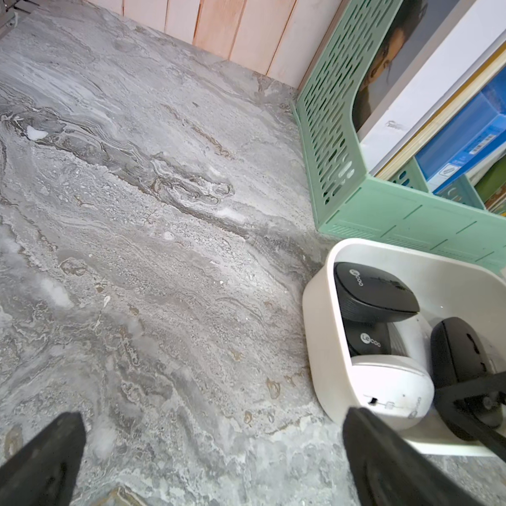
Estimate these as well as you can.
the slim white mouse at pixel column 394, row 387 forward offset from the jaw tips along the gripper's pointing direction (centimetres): 9.5
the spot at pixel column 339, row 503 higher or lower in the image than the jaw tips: lower
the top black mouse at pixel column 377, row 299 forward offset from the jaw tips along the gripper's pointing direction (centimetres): 14.6
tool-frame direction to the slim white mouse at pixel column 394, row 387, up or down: down
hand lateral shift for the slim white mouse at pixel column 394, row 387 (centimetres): right by 14.3
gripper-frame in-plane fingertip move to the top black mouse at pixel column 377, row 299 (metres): right by 0.145; down by 0.055
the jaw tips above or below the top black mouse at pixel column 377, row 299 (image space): below
